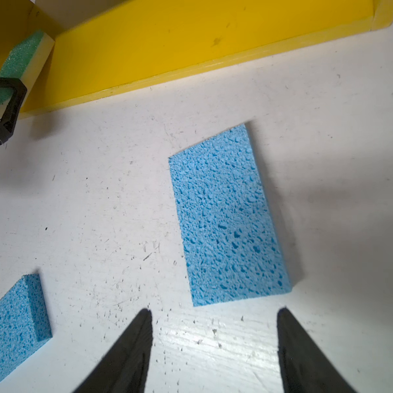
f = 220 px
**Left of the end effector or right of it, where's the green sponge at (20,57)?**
Left, no doubt.

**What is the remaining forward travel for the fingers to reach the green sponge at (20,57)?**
About 29.4 centimeters.

